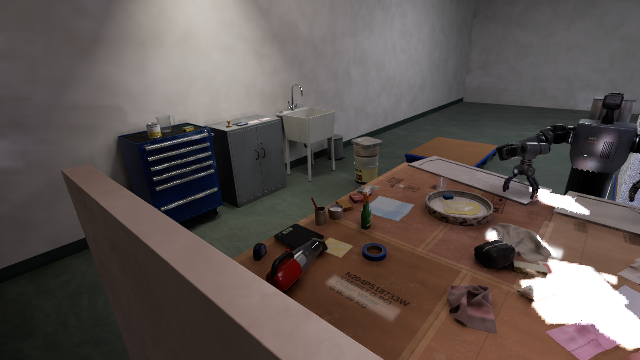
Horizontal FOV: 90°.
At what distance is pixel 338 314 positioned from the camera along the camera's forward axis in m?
1.18

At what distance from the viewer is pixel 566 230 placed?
1.64 meters

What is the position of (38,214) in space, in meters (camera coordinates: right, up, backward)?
(-2.336, -0.286, -2.662)

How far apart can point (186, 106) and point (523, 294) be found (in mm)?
3302

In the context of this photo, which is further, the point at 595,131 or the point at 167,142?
the point at 167,142

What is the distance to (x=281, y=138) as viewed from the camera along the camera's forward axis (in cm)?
388.4

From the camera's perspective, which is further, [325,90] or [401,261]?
[325,90]

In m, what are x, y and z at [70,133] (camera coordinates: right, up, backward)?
(-2.099, 0.391, -2.698)

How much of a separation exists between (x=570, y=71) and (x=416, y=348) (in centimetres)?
941.8

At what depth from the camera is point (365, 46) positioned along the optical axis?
214.61 inches

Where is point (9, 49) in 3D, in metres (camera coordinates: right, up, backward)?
(-2.246, 0.944, -2.320)

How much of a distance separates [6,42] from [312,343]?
3170 mm

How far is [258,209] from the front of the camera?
360.6 centimetres

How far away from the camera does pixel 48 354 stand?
1.94 meters

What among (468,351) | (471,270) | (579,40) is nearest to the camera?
(468,351)

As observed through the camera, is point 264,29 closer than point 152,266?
No

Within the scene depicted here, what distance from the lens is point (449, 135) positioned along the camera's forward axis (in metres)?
6.17

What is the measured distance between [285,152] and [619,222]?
364.6 cm

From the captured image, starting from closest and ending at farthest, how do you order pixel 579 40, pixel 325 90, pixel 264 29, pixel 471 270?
pixel 471 270 → pixel 264 29 → pixel 325 90 → pixel 579 40

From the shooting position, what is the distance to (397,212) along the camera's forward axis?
1.88m

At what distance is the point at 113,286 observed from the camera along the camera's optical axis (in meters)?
1.06

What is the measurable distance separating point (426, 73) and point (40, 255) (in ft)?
24.29

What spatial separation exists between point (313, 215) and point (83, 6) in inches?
100.34
